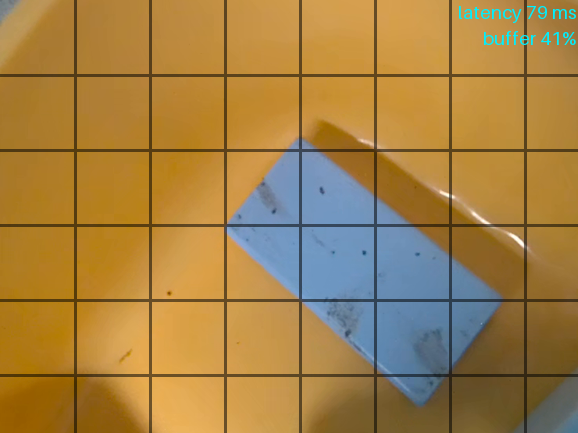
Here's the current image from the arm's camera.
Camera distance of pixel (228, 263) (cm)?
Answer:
13.5 cm.
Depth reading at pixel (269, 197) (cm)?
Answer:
12.1 cm.
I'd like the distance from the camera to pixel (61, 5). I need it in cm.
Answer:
10.5 cm.
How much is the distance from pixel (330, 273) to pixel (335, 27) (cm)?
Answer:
5.1 cm.
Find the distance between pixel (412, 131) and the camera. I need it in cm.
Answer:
13.0 cm.
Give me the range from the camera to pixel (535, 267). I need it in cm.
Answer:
11.9 cm.
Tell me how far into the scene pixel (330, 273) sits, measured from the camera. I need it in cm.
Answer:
11.5 cm.
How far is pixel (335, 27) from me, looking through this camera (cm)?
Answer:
12.2 cm.
